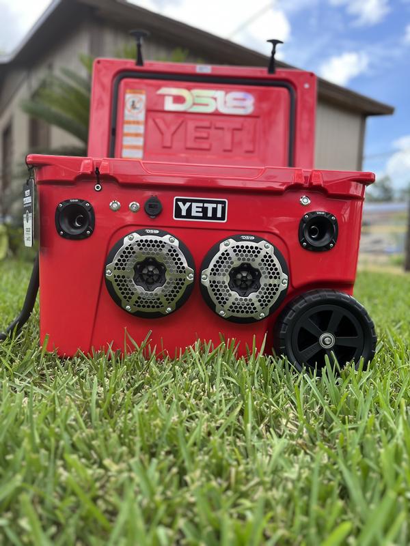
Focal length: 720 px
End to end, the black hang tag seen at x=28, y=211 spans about 0.14 m.
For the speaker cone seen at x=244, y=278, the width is 0.18 m.
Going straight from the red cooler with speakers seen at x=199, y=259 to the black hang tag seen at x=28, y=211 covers 0.36 m.
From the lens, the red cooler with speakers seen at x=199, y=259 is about 1.46 m away.
